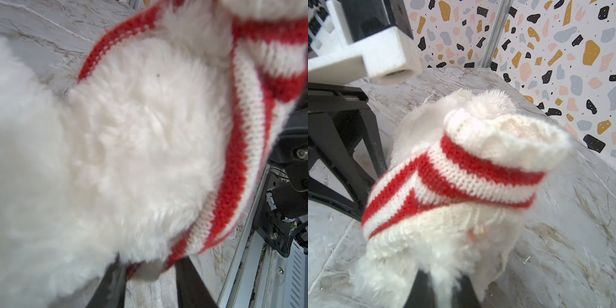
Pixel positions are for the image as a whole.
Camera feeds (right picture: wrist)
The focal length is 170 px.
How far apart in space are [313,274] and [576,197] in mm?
464

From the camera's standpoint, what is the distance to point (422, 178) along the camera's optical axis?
0.07 m

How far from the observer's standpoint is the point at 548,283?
261mm

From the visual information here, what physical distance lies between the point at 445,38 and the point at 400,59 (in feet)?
2.24

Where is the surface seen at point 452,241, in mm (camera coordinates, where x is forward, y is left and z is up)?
(66, 4, -31)

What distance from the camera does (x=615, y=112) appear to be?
1.717 ft

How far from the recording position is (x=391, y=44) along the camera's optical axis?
0.09 meters

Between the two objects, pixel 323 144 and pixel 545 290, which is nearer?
pixel 323 144

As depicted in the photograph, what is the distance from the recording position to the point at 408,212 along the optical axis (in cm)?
7.4

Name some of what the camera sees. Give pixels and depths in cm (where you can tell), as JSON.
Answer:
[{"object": "bear", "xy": [434, 267], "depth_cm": 6.4}, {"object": "striped band", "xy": [453, 181]}]

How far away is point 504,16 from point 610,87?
46.3 cm

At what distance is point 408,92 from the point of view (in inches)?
19.19

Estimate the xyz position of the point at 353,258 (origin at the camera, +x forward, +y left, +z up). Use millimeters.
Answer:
(204, 137, -123)

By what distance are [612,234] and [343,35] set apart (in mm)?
480

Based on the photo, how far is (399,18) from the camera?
94 mm

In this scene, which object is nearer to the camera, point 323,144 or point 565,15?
point 323,144

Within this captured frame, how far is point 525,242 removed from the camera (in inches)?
11.50

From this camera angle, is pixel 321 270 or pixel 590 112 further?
pixel 590 112
